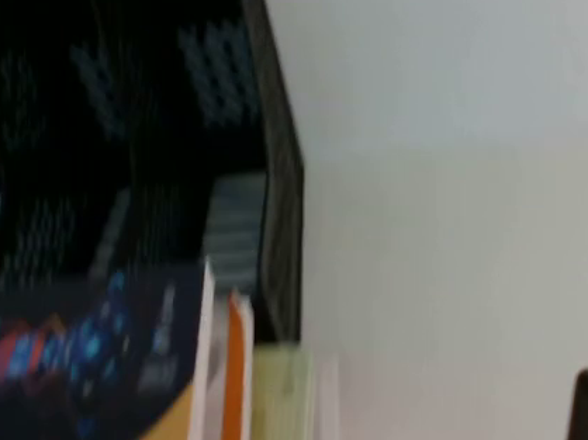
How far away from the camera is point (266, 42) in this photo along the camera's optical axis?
0.562 metres

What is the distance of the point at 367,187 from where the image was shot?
2.216 feet

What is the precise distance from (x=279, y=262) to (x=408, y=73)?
190mm

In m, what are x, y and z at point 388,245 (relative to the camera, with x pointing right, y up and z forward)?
(0.069, -0.018, 0.617)

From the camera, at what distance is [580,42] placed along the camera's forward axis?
23.53 inches

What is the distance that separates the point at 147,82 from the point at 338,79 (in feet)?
0.460

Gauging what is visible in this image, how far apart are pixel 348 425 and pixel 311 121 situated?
243 millimetres

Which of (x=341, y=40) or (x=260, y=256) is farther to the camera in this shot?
(x=341, y=40)

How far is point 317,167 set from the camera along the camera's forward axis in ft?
2.218

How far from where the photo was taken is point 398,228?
632 millimetres

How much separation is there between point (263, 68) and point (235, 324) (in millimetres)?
200

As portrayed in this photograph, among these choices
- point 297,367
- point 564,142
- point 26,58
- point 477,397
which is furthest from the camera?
point 564,142

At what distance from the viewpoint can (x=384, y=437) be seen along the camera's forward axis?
47.4cm

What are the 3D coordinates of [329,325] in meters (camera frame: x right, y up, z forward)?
(0.023, -0.069, 0.558)

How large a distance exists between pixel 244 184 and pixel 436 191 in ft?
0.491

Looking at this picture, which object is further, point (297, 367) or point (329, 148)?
point (329, 148)

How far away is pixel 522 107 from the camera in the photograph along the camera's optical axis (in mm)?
628

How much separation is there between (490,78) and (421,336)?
20.2 cm

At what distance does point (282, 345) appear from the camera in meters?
0.471

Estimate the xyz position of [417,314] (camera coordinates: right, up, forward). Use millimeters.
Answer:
(80, -61, 553)

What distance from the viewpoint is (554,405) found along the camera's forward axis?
473 millimetres

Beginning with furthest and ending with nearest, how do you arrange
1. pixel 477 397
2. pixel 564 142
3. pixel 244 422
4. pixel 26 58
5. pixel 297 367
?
pixel 564 142, pixel 26 58, pixel 477 397, pixel 297 367, pixel 244 422
